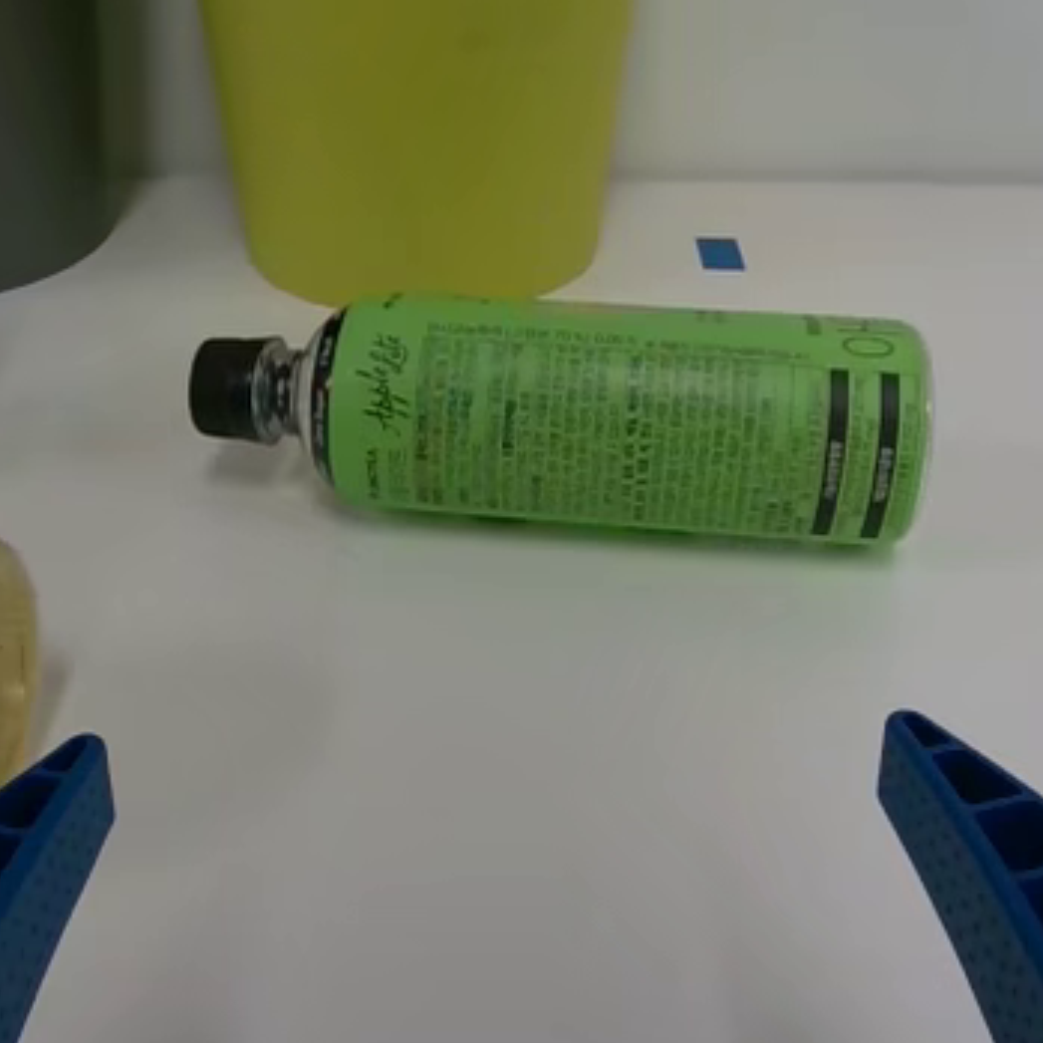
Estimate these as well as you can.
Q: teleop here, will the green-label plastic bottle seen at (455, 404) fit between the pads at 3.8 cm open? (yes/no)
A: No
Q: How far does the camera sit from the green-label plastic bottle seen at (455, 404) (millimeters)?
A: 313
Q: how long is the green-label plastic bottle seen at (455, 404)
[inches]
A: 8.0
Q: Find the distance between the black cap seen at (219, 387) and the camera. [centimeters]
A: 34.0
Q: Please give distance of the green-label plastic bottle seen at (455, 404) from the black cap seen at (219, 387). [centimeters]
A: 7.4
